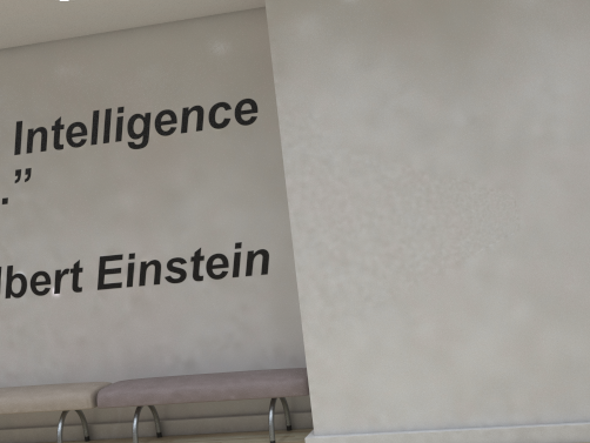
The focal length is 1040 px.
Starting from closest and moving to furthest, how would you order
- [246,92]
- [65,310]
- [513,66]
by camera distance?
[513,66] < [246,92] < [65,310]

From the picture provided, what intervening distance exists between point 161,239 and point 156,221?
6.2 inches

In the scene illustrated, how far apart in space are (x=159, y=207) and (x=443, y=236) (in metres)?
2.69

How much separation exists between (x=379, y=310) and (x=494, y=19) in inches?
88.1

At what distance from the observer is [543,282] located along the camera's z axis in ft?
24.0

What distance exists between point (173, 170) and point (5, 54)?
73.6 inches

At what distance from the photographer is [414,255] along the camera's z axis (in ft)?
24.8

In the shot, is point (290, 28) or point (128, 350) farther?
point (128, 350)

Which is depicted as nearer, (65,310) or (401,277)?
(401,277)

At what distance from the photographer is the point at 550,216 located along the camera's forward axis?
23.9 feet

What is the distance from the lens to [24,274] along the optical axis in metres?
9.34

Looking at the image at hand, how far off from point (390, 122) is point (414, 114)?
0.18 metres

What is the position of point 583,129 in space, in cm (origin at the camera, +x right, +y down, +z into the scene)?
(200, -63, 720)

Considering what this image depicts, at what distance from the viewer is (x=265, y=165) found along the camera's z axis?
8.69 metres

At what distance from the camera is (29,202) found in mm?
9276

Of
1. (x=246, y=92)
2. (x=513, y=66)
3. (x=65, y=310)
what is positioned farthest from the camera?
(x=65, y=310)

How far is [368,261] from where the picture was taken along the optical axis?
25.1ft

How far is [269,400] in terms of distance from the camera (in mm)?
8806

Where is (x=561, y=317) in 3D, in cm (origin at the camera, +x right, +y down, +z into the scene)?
(188, 68, 731)

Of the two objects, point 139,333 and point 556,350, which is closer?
point 556,350

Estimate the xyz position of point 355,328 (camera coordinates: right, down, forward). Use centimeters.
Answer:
(45, 79, 770)

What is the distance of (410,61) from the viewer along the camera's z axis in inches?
295

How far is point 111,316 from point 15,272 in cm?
99
